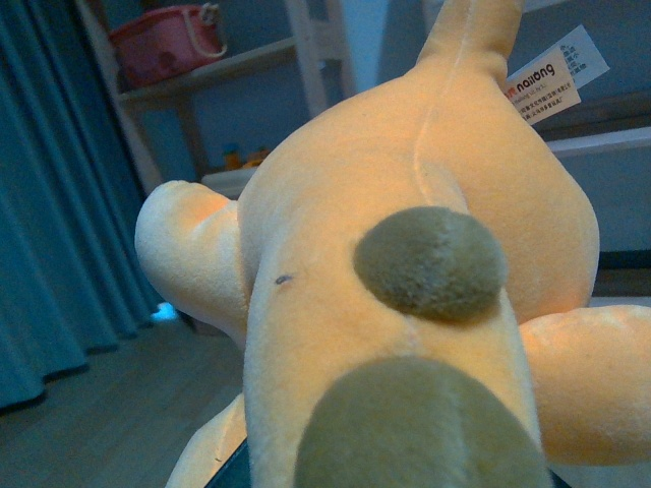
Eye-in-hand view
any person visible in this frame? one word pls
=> No
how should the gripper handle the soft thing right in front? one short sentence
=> Close gently on a narrow part such as a limb, since the plush body is soft and bulky.
Is it the spot at pixel (615,393) or the spot at pixel (348,267) that's closer to the camera?
=> The spot at pixel (348,267).
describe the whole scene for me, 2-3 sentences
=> A big orange-yellow plush toy with greenish-brown patches fills most of the view, very close to the camera. Behind it is a dim room with shelving that has a pink container on an upper shelf. A long blue-green curtain hangs on the left above the floor.
Please determine how far apart the orange-yellow plush animal at (407,255) and the spot at pixel (301,299) are.
=> Approx. 0.018 m.
